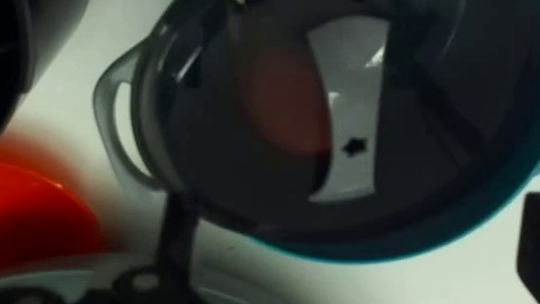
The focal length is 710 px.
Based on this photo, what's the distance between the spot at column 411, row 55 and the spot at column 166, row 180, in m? 0.081 meters
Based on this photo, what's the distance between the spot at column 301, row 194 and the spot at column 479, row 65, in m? 0.063 meters
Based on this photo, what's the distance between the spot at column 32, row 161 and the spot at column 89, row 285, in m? 0.061 meters
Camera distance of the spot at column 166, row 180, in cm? 21.6 centimeters
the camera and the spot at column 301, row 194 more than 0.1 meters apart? yes
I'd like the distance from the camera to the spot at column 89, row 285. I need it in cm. 30.2 centimeters
